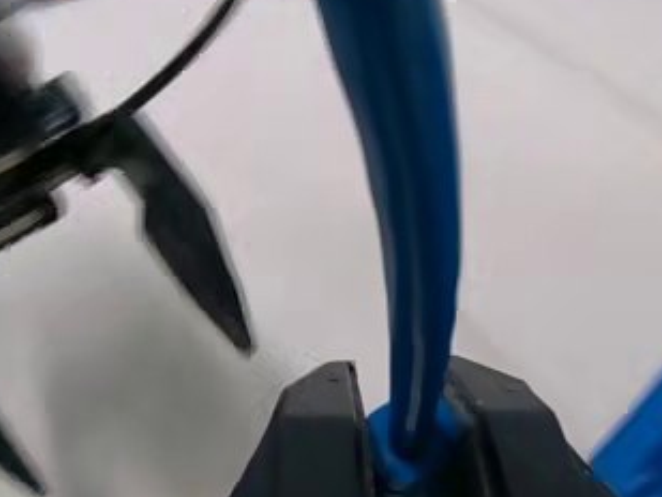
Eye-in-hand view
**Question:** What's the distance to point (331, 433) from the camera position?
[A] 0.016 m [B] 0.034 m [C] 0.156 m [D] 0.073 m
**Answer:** D

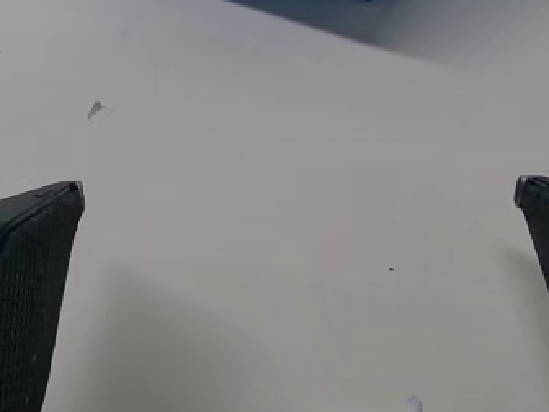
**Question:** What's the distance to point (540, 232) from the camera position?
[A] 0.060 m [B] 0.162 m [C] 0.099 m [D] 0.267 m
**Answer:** C

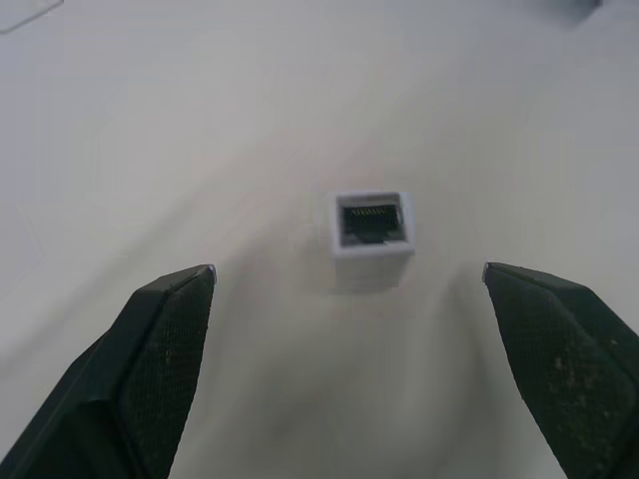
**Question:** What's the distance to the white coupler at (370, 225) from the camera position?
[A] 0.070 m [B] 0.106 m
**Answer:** B

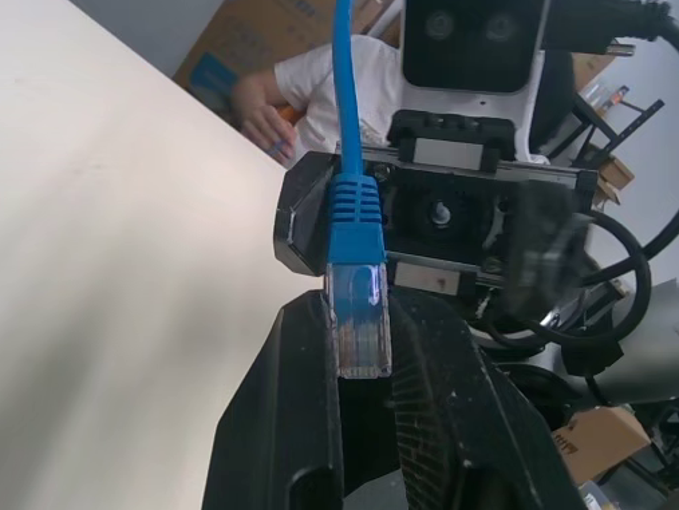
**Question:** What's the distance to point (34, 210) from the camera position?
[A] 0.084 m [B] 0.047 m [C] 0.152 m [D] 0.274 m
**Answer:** D

